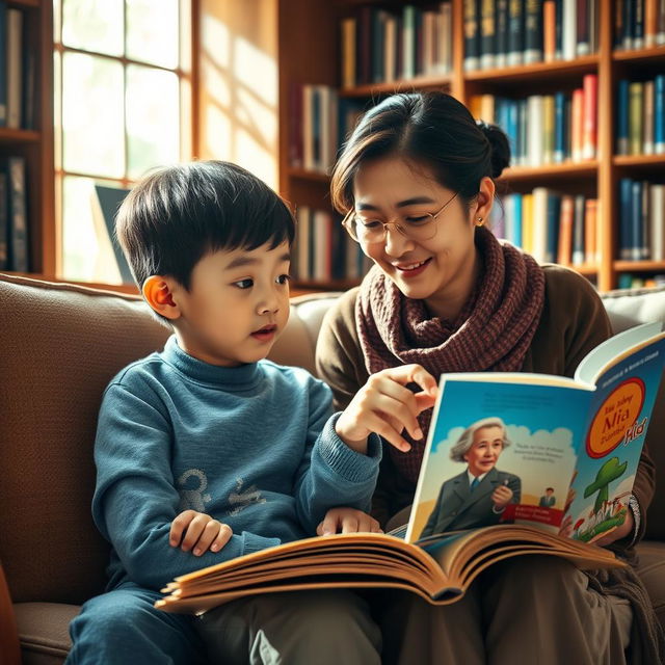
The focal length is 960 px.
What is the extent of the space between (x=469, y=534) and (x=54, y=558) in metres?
0.58

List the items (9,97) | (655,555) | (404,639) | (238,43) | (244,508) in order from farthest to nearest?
(238,43) > (9,97) > (655,555) > (244,508) > (404,639)

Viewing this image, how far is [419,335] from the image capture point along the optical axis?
1523mm

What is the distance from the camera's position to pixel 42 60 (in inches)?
115

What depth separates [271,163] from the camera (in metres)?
3.58

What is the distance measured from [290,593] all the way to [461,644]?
19cm

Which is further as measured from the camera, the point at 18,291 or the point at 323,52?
the point at 323,52

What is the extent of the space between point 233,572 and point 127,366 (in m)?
0.51

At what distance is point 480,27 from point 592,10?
1.38ft

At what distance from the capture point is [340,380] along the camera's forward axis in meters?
1.59

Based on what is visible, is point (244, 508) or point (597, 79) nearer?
point (244, 508)

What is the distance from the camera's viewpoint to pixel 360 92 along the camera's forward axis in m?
3.82

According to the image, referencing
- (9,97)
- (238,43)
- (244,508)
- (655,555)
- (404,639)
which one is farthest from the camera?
(238,43)

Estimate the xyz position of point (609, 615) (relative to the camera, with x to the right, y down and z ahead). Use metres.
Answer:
(0.33, 0.34, 1.14)

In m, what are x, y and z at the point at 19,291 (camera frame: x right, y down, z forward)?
(-0.44, -0.06, 1.35)

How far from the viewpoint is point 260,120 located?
3.61m

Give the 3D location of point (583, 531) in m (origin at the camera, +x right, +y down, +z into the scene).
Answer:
(0.30, 0.24, 1.14)

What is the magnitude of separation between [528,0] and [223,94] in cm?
117

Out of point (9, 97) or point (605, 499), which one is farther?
point (9, 97)

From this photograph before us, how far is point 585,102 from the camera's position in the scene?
342 centimetres

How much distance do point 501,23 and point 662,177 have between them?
0.82 metres

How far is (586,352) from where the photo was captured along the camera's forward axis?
1.46 m

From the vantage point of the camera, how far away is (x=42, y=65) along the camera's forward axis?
2.93 metres
